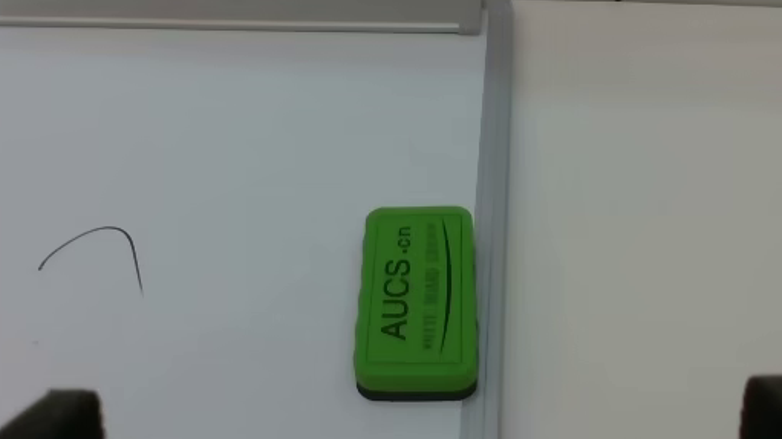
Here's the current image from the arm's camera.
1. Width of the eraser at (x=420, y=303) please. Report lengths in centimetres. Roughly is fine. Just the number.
6
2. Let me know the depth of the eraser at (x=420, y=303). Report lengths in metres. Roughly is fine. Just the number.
0.47
